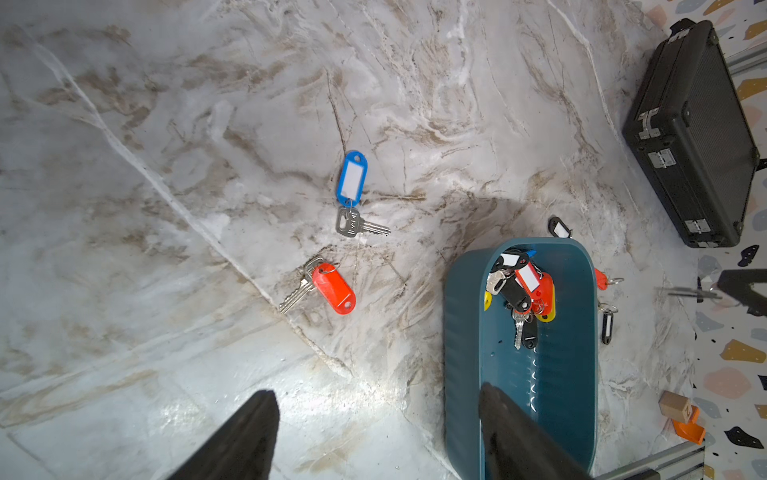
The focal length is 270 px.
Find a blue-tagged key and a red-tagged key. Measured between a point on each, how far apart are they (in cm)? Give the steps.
Blue-tagged key: at (355, 164), depth ≈ 23.7 cm
Red-tagged key: at (328, 281), depth ≈ 22.4 cm
Offset in the image plane ≈ 9.7 cm
Depth offset = 23.7 - 22.4 = 1.3 cm
Distance = √(offset in the image plane² + depth offset²) = √(9.7² + 1.3²) = 9.8 cm
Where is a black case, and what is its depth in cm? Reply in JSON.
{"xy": [685, 129], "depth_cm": 37.7}
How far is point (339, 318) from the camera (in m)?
0.235
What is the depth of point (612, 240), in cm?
41.3
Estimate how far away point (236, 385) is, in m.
0.202
